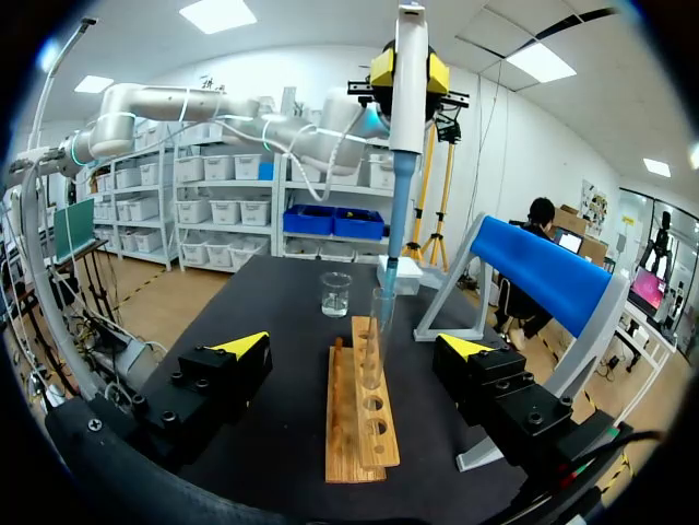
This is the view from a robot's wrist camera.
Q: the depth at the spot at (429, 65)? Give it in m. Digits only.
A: 0.118
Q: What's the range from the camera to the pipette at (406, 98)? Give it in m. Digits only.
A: 0.127
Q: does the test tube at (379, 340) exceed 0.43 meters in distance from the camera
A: no
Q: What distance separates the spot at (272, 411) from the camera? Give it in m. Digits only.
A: 0.252
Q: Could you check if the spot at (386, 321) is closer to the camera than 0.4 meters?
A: yes
